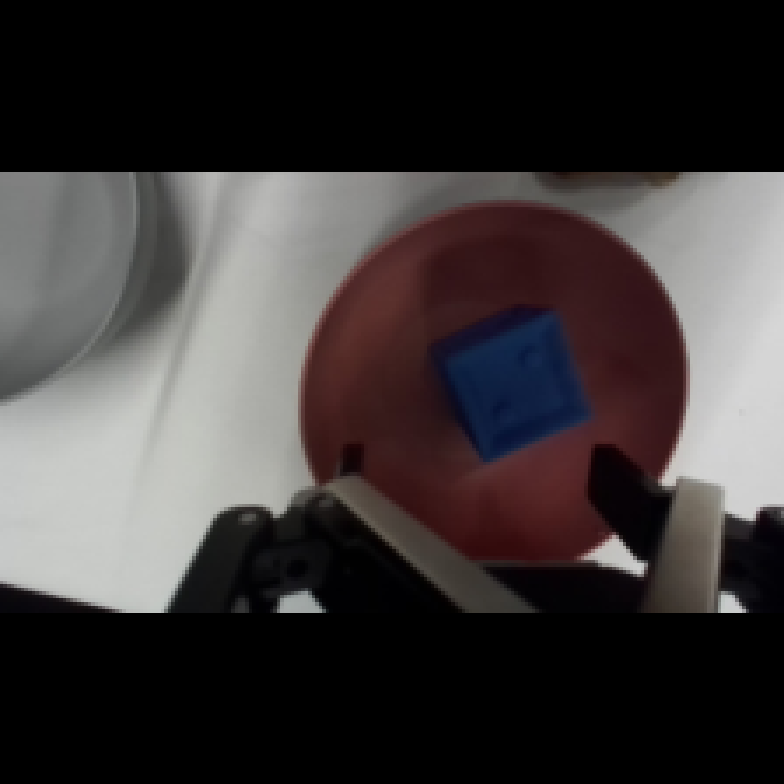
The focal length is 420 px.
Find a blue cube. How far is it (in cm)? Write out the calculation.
Pixel: (509, 379)
Edge pixels: (456, 405), (569, 356)
Span in pixels = sqrt((569 - 456)^2 + (405 - 356)^2) = 123 px
Physical span: about 5.5 cm
Distance from the camera = focal length * physical span / span in pixels = 420 * 5.5 / 123 = 18.8 cm
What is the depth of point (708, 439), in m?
0.267
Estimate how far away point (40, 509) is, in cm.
23.7
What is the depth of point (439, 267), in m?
0.207
